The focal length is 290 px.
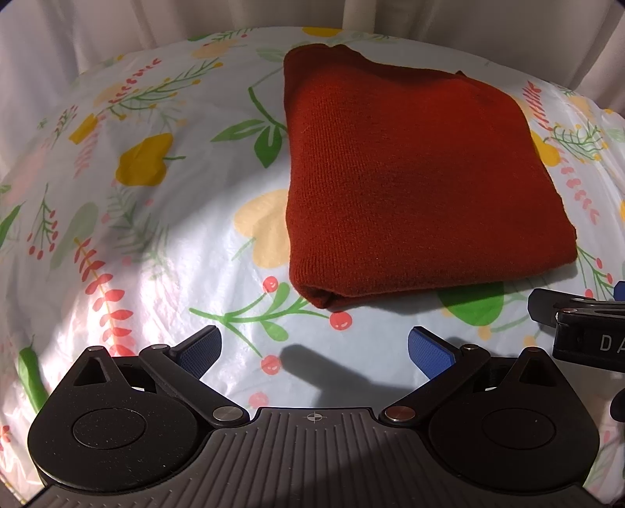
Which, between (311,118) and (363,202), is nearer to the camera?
(363,202)

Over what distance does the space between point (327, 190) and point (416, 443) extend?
135 millimetres

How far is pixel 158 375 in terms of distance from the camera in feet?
0.247

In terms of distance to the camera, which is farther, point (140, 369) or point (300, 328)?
point (300, 328)

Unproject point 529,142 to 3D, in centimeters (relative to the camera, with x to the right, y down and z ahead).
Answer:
(18.4, -9.8, 18.4)

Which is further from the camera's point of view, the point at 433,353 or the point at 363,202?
the point at 363,202

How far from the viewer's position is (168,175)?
0.245 metres

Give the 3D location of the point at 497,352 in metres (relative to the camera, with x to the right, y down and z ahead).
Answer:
(0.128, 0.066, 0.167)

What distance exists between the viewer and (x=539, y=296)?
0.133 m

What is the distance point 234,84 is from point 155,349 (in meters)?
0.319

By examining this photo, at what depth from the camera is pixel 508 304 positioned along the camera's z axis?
7.07 inches

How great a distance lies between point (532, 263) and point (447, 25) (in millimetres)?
441

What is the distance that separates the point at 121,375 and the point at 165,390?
0.048ft

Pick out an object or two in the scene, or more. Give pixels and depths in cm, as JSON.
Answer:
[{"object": "rust-red knitted garment", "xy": [410, 183], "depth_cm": 16.5}, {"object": "floral tablecloth", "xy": [136, 234], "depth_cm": 22.1}, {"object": "white post", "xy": [359, 14], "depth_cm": 32.5}]

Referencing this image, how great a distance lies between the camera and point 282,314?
0.190 m

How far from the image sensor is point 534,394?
0.181ft

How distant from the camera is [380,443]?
51 mm

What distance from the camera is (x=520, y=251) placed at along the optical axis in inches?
6.16
